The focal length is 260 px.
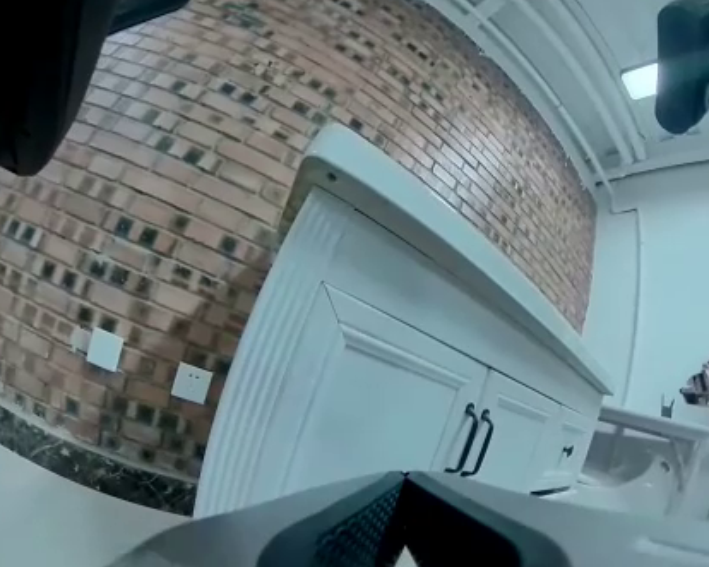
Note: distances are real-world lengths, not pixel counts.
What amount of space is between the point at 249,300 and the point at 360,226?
18.03 inches

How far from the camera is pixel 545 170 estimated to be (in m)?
1.305

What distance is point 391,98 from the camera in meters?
0.898

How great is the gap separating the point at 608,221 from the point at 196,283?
104.22 inches

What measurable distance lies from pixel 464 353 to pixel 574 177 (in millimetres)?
2098

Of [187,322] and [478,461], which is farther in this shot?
[187,322]

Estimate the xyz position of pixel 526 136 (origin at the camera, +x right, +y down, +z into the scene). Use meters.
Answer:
(0.947, -0.910, 1.252)

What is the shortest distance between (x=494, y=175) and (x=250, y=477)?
1342 mm

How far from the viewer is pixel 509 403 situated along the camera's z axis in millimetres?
360

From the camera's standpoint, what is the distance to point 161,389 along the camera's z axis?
533 mm

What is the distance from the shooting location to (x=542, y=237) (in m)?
1.202

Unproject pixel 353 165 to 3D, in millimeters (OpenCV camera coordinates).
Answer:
(-3, -115, 248)

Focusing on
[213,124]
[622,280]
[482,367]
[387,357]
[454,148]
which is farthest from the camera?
[622,280]

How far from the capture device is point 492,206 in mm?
1047

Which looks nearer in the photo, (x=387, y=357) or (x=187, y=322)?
(x=387, y=357)

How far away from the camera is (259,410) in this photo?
0.761ft

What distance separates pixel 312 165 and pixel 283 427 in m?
0.261

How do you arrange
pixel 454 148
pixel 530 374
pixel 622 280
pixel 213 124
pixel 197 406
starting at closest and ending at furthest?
1. pixel 530 374
2. pixel 197 406
3. pixel 213 124
4. pixel 454 148
5. pixel 622 280

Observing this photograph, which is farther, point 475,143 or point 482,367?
point 475,143

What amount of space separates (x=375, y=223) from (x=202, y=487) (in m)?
0.336

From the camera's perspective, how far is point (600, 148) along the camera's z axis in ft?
5.173

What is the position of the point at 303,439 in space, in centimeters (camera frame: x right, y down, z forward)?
(-5.9, 16.4, 24.5)

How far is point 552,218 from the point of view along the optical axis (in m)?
1.279
